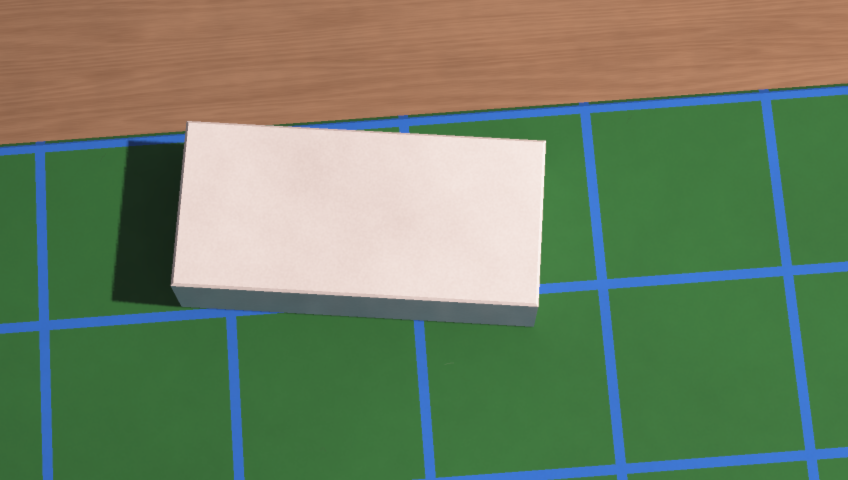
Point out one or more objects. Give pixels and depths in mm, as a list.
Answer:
- box [359, 223]: 581 mm

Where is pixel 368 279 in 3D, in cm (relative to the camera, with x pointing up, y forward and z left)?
(-1.2, 57.7, 1.6)

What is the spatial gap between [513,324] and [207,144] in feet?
0.35

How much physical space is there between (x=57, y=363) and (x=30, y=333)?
0.042 ft

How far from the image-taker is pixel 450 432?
59.3cm

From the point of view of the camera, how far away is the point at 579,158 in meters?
0.62

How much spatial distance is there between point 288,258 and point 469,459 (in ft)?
0.27

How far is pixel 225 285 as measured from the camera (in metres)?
0.58

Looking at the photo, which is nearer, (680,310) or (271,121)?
(680,310)

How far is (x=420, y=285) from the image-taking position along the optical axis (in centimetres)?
57.6

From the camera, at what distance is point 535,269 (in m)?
0.58

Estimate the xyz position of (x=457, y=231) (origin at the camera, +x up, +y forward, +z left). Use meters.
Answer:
(0.002, 0.581, -0.010)

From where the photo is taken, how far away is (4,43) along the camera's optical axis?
1.52m

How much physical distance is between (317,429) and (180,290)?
0.06m

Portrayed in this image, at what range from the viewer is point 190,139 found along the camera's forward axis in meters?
0.59

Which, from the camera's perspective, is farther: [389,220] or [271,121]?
[271,121]

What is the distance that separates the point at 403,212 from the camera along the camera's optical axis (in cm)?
58.2
